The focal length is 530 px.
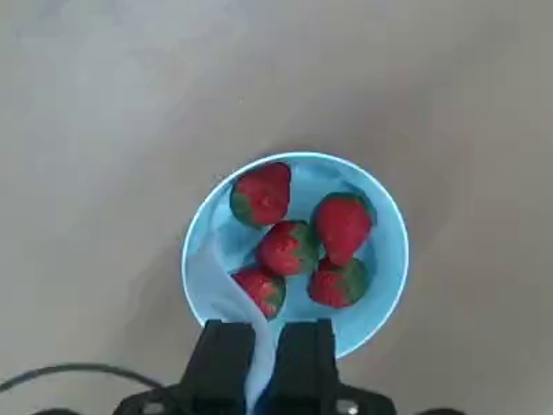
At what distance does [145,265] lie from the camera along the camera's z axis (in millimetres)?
319

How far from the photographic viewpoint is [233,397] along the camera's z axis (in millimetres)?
112

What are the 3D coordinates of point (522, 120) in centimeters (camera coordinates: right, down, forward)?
(15.4, -5.5, 32.3)

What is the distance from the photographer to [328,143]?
1.030 ft

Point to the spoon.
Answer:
(219, 282)

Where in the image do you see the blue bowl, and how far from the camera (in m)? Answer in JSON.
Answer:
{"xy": [376, 230], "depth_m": 0.300}

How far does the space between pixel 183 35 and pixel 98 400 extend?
0.225m

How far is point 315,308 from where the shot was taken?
0.318 metres

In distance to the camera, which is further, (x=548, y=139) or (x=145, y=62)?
(x=548, y=139)

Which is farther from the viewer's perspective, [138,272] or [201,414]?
[138,272]

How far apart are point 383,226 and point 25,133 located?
7.98 inches

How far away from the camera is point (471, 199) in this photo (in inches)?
13.06

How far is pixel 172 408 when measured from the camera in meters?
0.105

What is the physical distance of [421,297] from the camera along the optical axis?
344mm

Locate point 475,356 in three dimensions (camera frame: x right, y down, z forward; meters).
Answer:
(0.135, 0.101, 0.358)

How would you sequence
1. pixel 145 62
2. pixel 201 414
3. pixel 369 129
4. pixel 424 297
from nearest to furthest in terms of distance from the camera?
pixel 201 414 < pixel 145 62 < pixel 369 129 < pixel 424 297

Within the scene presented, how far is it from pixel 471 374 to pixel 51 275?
27.7cm

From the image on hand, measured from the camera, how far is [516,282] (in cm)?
34.9

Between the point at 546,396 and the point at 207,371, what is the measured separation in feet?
1.114
